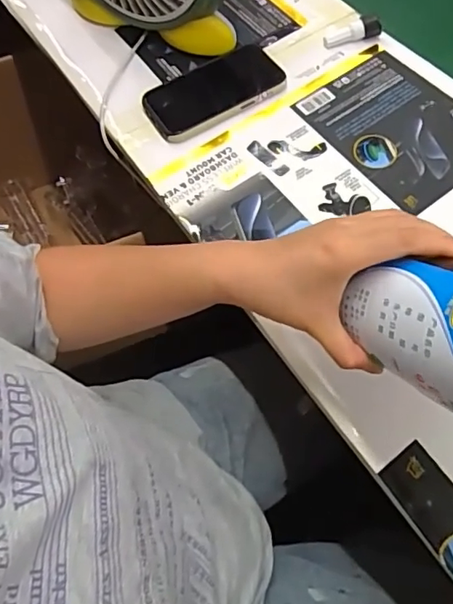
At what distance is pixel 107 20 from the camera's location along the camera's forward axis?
0.626m

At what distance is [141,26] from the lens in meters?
0.606

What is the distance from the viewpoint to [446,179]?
503 mm

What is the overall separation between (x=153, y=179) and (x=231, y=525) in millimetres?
331

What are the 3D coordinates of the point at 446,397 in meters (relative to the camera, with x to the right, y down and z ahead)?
(0.116, 0.048, 0.290)

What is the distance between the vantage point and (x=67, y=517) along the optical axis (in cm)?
30.3

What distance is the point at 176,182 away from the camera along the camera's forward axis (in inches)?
20.82

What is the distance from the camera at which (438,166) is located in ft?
1.679

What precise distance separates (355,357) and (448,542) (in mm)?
153

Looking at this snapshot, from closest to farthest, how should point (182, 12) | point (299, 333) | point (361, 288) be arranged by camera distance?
point (361, 288)
point (299, 333)
point (182, 12)

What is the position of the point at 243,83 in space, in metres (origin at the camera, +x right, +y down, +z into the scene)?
(0.022, -0.284, 0.659)

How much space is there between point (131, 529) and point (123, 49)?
52.3 cm

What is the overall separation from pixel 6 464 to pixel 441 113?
1.646 feet

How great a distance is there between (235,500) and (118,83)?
0.456 meters

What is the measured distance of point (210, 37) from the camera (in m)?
0.578

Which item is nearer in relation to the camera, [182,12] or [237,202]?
[237,202]

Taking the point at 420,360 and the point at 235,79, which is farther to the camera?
the point at 235,79

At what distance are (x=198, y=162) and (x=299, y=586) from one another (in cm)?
41.3

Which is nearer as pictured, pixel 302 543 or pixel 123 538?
pixel 123 538

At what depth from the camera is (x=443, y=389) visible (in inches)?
11.42

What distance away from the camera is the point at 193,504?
50.6 cm

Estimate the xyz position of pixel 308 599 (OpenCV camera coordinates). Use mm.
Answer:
(76, 262, 531)

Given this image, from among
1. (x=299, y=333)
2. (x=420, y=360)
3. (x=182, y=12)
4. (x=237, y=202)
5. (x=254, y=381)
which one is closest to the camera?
(x=420, y=360)
